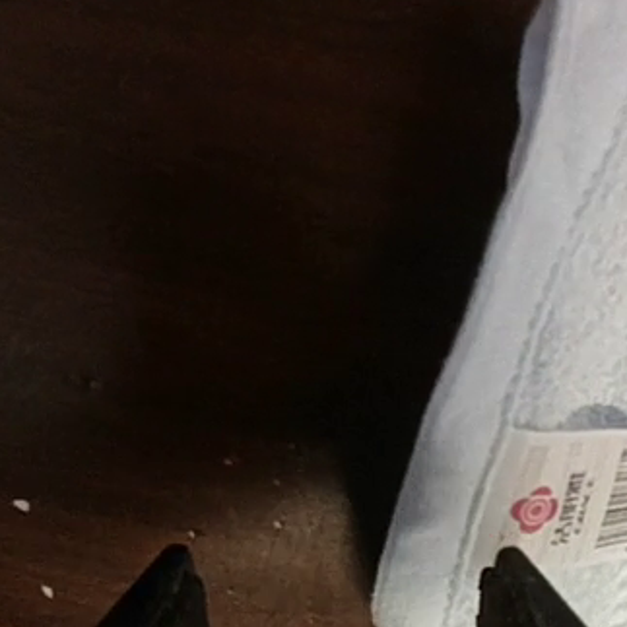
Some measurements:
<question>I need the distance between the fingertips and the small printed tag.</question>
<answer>5.5 cm</answer>
